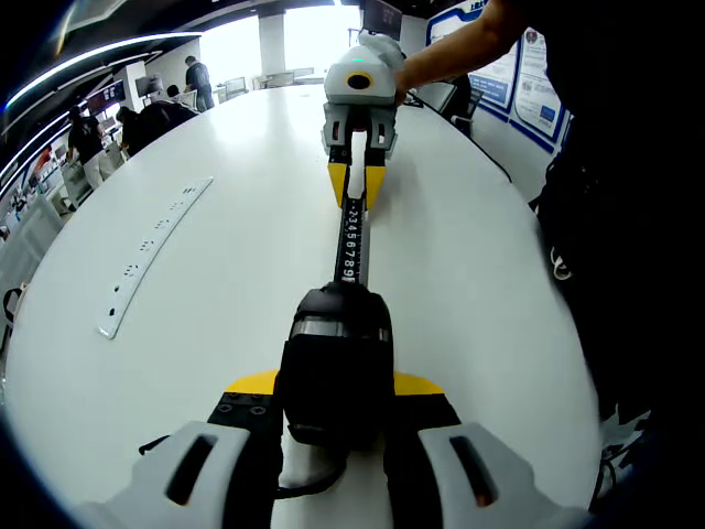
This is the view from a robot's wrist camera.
Is there a white power strip in view? Reply YES or NO. Answer: YES
Which one's further back, the spot at (325, 282) or the spot at (324, 244)? Answer: the spot at (324, 244)
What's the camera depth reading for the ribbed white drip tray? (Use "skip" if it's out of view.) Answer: skip
